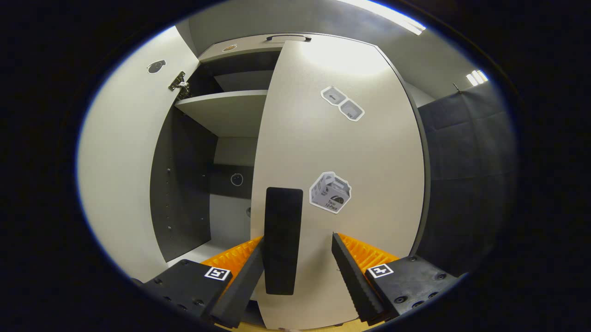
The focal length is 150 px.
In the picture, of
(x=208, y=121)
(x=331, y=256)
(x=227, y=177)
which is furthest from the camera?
(x=227, y=177)

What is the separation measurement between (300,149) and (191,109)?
1.032 feet

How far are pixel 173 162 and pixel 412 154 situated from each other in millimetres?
477

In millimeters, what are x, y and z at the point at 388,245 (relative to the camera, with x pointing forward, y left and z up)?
(148, -126, -117)

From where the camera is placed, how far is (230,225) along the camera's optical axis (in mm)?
431

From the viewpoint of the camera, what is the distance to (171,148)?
25.2cm

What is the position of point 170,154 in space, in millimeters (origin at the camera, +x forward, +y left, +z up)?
(248, 294, 40)

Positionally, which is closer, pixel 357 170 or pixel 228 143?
pixel 357 170

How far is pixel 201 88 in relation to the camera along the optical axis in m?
0.29

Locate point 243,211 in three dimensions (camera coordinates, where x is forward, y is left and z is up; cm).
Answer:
(44.0, 17.0, -15.3)

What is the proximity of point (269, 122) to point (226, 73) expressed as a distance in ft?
1.16

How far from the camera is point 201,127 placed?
366 mm

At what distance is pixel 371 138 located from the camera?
0.544ft

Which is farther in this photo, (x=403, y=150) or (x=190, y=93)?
(x=190, y=93)

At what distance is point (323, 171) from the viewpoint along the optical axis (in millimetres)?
156

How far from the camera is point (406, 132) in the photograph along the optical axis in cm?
17.3

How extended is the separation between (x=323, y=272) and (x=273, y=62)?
0.49m

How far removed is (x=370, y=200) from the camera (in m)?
0.15

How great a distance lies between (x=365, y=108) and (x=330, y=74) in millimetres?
81

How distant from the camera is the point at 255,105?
28.0 centimetres

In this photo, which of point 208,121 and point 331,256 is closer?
point 331,256

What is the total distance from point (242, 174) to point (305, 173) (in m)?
0.36

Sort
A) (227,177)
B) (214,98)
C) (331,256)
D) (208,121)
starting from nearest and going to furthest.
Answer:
(331,256) < (214,98) < (208,121) < (227,177)
